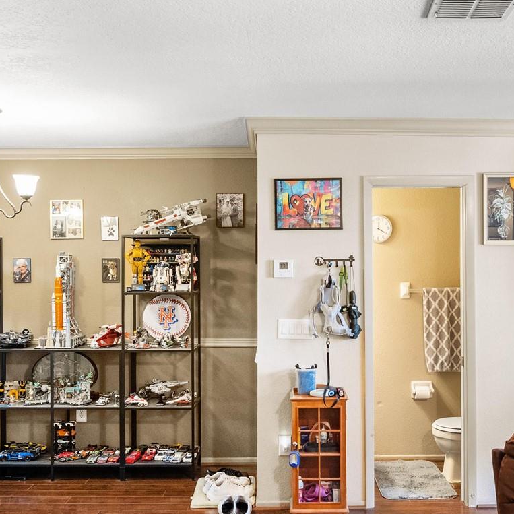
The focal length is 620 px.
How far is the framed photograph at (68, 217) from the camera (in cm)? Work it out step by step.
Opposite edges: (66, 199), (66, 239)
Actual size ≈ 30.8 cm
Size in the image = 239 − 199 = 40 px
Distance from the camera = focal length × actual size / size in the image = 620 × 30.8 / 40 = 477.4 cm
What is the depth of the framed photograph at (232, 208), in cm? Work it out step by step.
Opposite edges: (230, 193), (230, 227)
Actual size ≈ 26.8 cm
Size in the image = 227 − 193 = 34 px
Distance from the camera = focal length × actual size / size in the image = 620 × 26.8 / 34 = 488.7 cm
